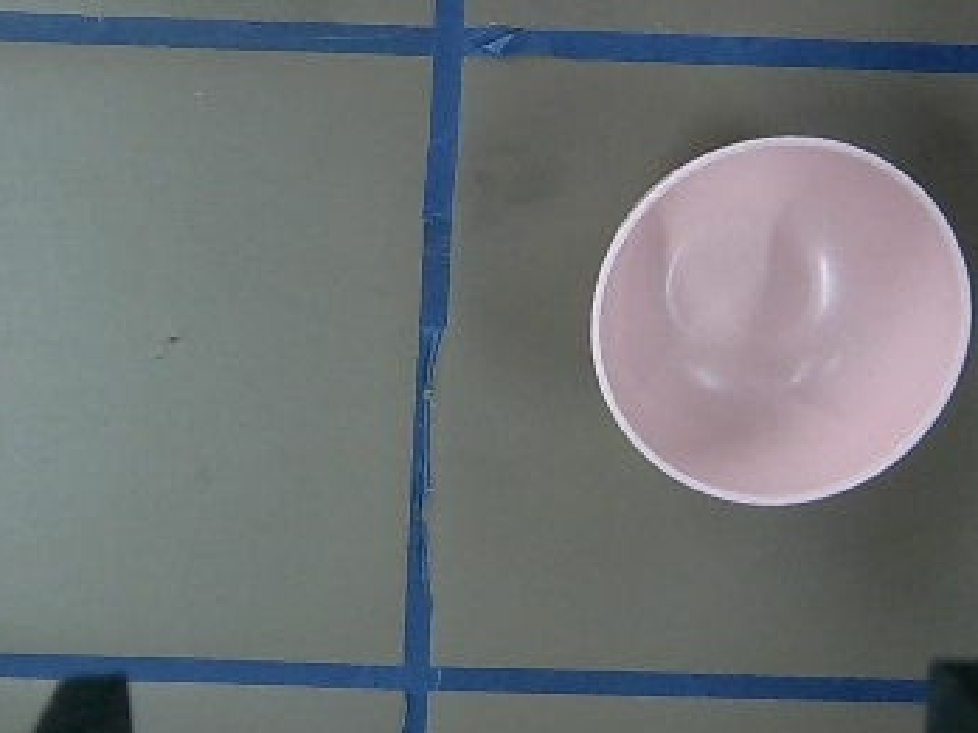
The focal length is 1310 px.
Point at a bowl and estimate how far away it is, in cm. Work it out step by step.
Location: (785, 307)
Endpoints: (781, 139), (781, 504)
Size in pixels = 504 - 139 = 365 px
Real size ≈ 11.8 cm
Depth = focal length * real size / size in pixels = 1310 * 11.8 / 365 = 42.4 cm
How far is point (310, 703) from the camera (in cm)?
49.0
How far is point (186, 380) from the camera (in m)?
0.466
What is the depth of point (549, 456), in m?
0.474
